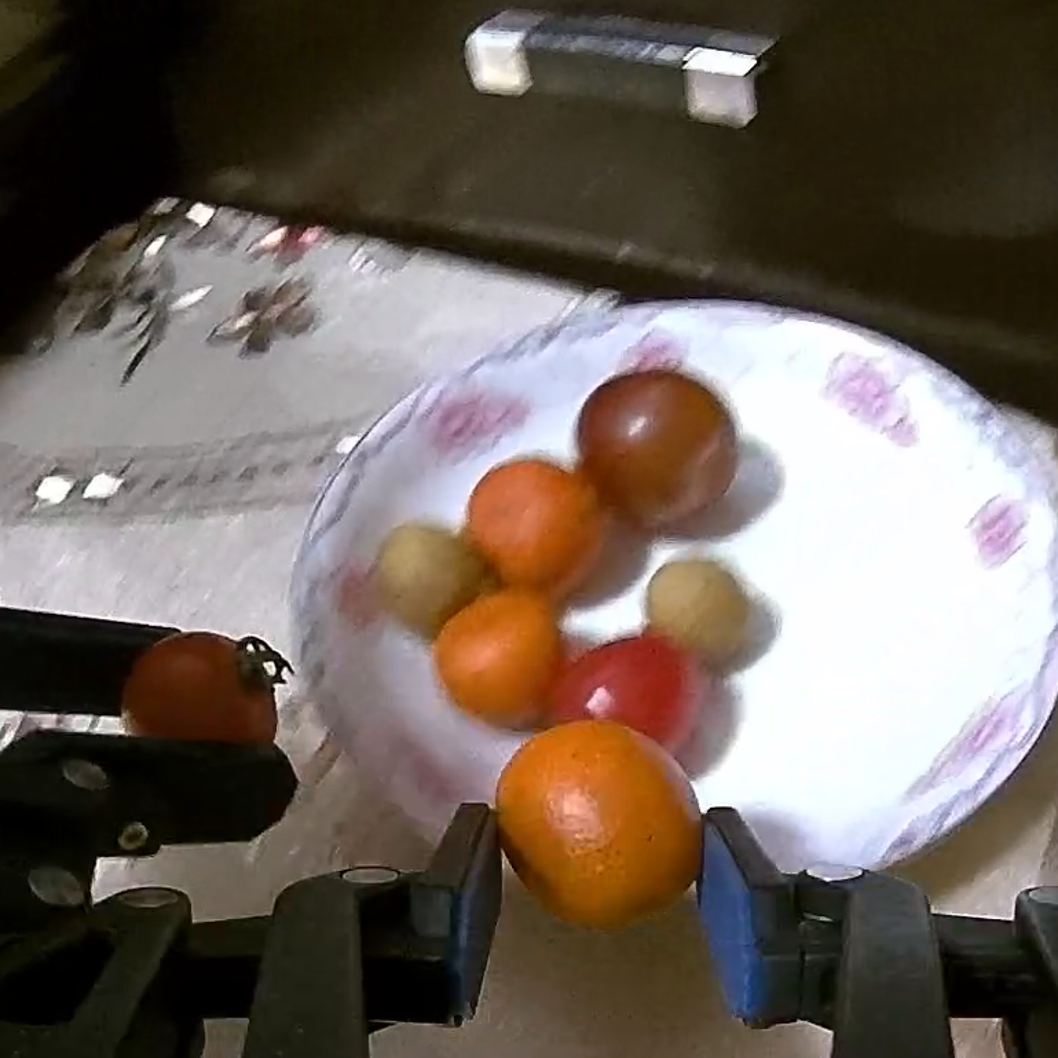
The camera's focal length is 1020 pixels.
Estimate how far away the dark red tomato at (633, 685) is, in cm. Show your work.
True size ≈ 3.0 cm
Edges: (564, 669), (703, 701)
Size in the image = √((703 − 564)² + (701 − 669)²) = 143 px
Depth = focal length × true size / size in the image = 1020 × 3.0 / 143 = 21.4 cm
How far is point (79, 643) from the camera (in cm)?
16.4
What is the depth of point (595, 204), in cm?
32.3
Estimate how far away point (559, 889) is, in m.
0.135
